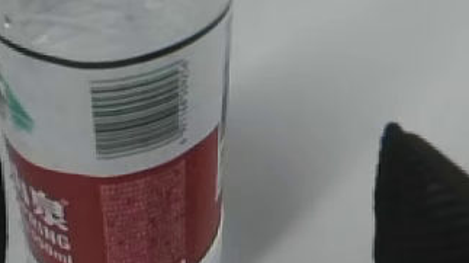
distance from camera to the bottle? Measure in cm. 17.1
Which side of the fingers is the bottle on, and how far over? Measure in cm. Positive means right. -1.5
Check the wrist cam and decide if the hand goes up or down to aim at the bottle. down
